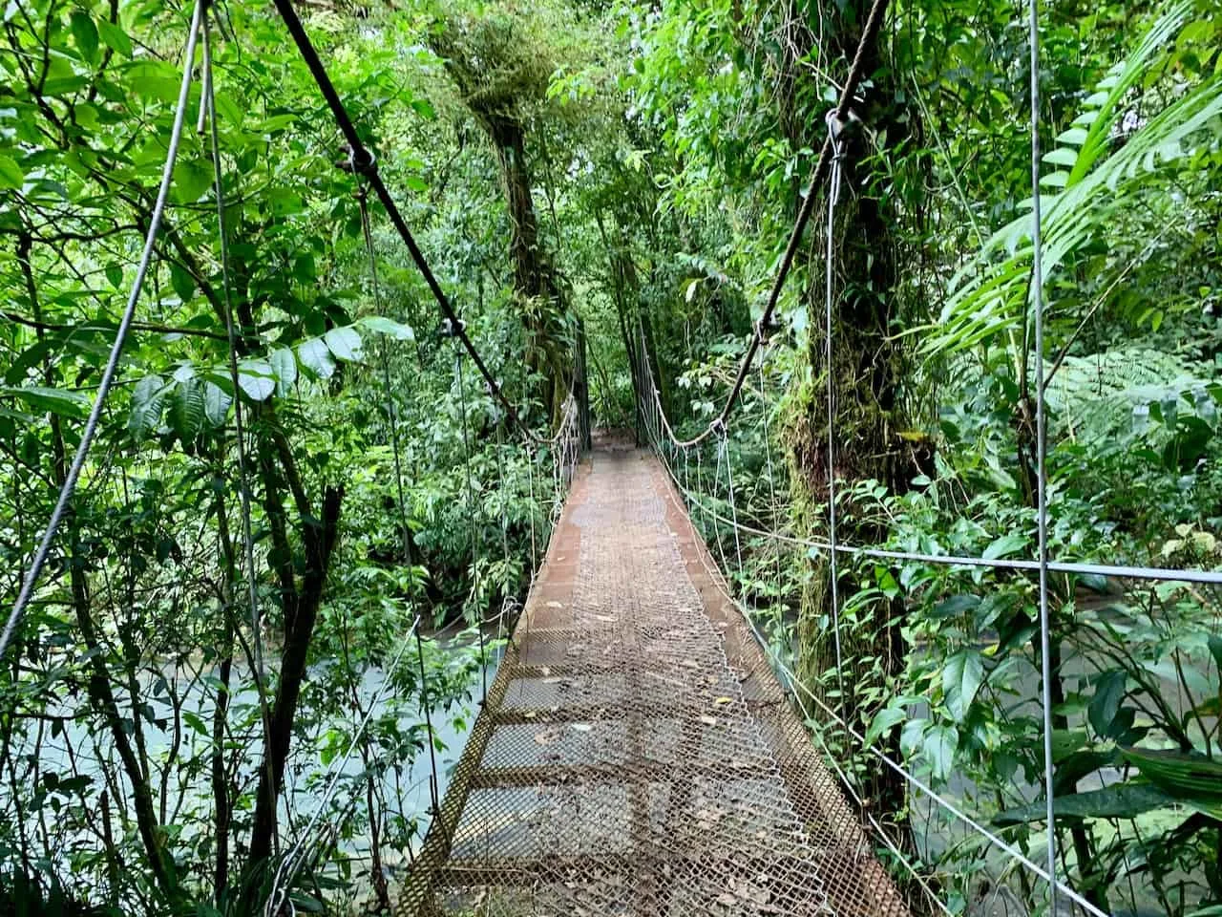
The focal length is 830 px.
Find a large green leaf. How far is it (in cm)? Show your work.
Position in the image: (1091, 803)
Edges: (994, 818), (1174, 799)
Size in pixels = sqrt((1174 - 994)^2 + (818 - 799)^2) = 181 px
True size: about 41.5 cm
Distance from the camera = focal length * true size / size in pixels = 830 * 41.5 / 181 = 190.3 cm
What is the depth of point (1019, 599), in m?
2.058
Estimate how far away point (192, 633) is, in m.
2.625
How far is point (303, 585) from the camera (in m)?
2.821
